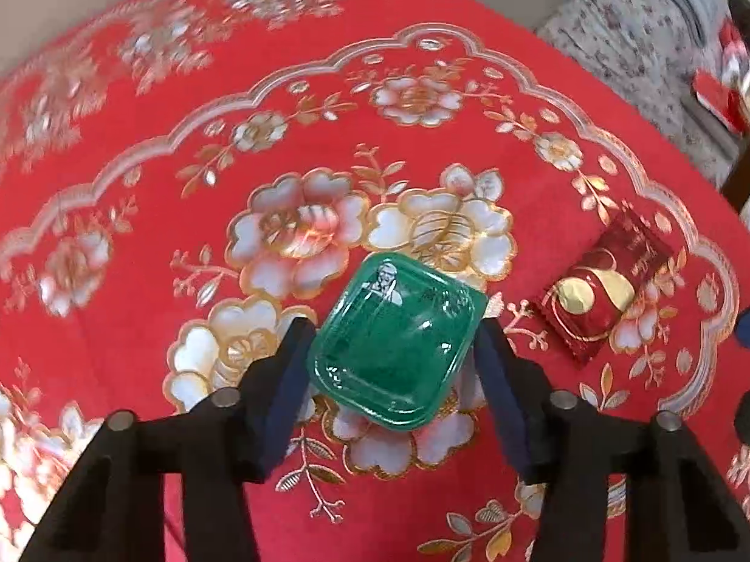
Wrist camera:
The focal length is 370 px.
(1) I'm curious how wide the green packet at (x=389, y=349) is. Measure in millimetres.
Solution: around 43 mm
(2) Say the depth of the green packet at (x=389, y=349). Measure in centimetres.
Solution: around 10.8 cm
